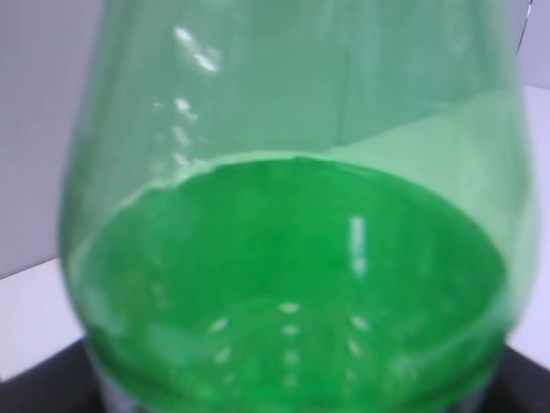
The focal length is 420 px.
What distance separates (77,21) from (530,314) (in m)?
0.351

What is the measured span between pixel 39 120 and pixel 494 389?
0.294 m

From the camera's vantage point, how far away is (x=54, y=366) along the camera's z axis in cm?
7.4

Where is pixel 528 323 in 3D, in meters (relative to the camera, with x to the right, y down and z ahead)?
(0.160, 0.082, 0.272)

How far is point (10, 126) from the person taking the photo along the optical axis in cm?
26.5

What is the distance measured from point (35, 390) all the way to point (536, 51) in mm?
797

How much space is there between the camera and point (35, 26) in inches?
9.90

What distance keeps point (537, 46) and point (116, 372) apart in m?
0.781

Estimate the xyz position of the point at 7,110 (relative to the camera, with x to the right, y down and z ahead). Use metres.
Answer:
(-0.165, -0.051, 0.259)

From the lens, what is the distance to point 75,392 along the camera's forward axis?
66 millimetres

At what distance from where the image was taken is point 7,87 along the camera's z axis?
0.254 meters

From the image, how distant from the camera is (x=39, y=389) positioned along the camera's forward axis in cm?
6.7

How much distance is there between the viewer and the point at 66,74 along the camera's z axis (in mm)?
280

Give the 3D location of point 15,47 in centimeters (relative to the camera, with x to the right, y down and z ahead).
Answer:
(-15.3, -8.6, 24.8)

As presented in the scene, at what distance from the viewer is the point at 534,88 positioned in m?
0.717

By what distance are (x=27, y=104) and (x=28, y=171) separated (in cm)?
4.6

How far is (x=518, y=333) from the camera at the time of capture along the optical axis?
0.264 m

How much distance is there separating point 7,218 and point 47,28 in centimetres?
12.4
